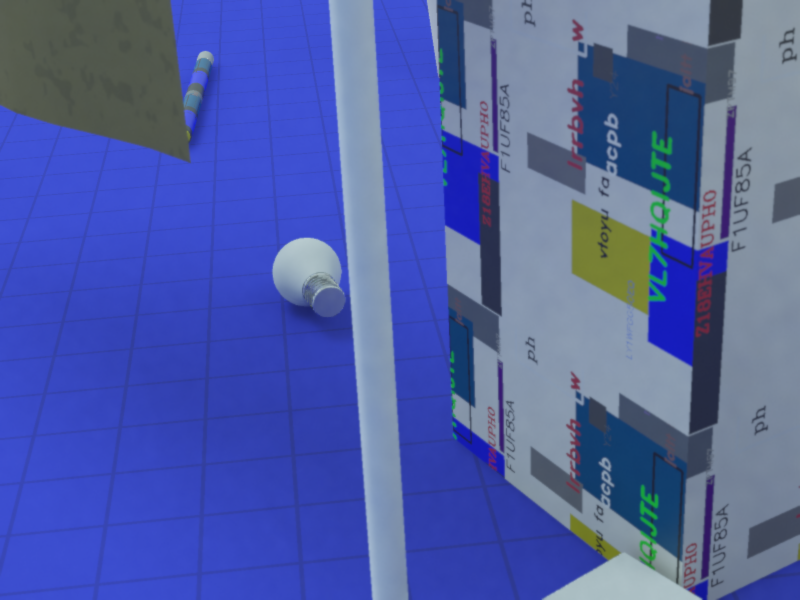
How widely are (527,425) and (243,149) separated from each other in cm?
31.2

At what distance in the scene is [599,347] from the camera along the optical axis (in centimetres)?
31.8

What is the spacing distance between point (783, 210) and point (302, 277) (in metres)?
0.21

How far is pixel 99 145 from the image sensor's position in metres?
0.65

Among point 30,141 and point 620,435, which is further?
point 30,141

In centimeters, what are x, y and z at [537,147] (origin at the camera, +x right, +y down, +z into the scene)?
(3.2, -3.5, 31.9)

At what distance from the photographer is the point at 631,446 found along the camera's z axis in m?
0.32

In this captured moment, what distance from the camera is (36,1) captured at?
10.65 inches

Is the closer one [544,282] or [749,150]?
[749,150]

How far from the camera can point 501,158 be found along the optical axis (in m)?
0.33

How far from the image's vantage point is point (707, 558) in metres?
0.32

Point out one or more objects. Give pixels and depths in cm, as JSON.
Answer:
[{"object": "bulb", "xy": [310, 276], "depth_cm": 46.2}]

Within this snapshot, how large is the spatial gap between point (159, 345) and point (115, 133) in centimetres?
19.7

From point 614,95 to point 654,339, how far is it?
54mm

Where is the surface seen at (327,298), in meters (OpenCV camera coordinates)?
(-0.024, -0.001, 0.454)

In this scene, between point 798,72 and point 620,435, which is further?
point 620,435

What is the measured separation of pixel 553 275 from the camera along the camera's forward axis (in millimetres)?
327

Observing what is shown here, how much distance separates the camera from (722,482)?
1.016 feet
